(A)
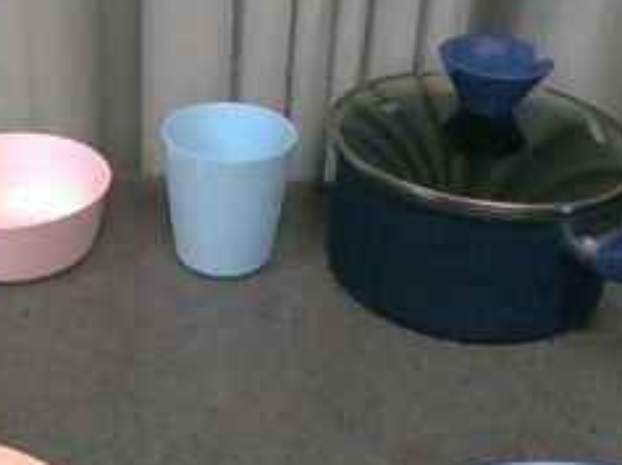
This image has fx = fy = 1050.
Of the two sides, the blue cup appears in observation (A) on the left.
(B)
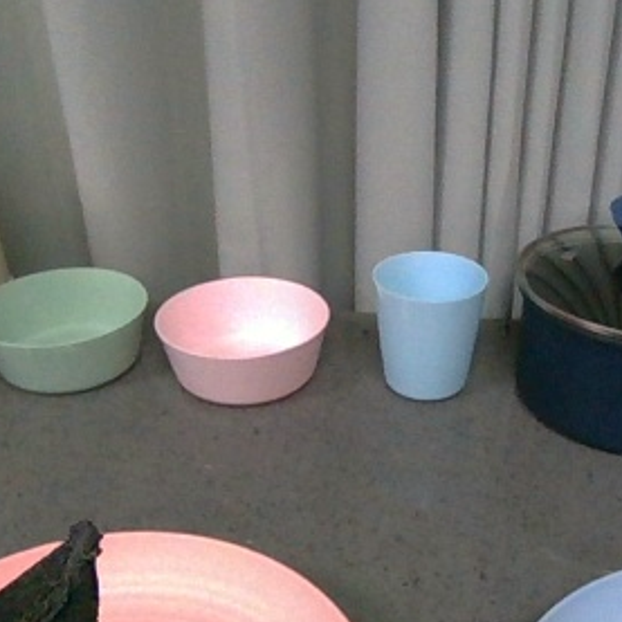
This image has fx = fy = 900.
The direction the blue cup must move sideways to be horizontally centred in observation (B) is left.
